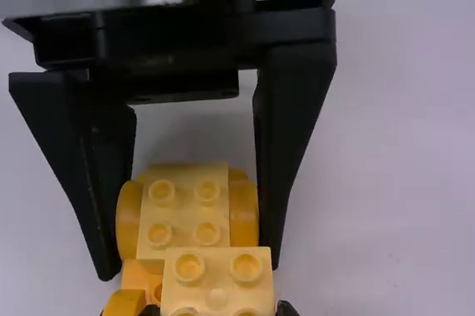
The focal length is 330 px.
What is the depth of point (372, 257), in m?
0.145
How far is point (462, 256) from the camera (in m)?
0.143
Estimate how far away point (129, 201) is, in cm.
11.8
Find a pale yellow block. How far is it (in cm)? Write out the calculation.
Position in the image: (184, 199)
Edge pixels: (140, 211), (228, 210)
Span in pixels = √((228 - 140)² + (211 - 210)²) = 88 px
Real span ≈ 3.0 cm
Depth = focal length × real span / span in pixels = 330 × 3.0 / 88 = 11.2 cm
